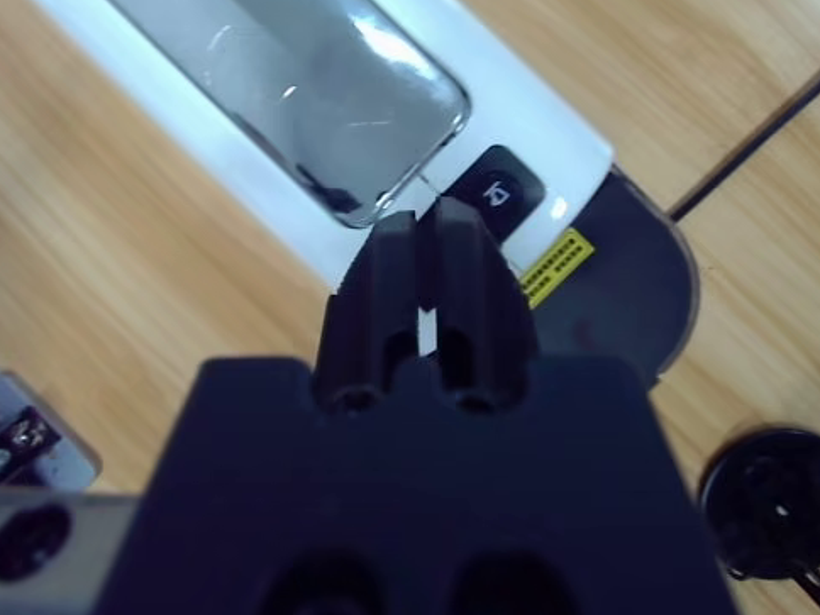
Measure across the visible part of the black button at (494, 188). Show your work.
Actual size ≈ 1.9 cm
Edge pixels: (472, 166), (524, 218)
Size in the image = √((524 − 472)² + (218 − 166)²) = 74 px
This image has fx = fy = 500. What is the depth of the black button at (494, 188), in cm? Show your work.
Distance from the camera = focal length × actual size ÷ size in the image = 500 × 1.9 ÷ 74 = 12.8 cm
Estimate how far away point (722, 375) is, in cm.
34.9
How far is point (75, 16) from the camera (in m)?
0.155
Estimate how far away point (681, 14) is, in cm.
33.6
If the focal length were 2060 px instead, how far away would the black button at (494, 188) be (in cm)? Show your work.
Distance from the camera = focal length × actual size ÷ size in the image = 2060 × 1.9 ÷ 74 = 52.9 cm
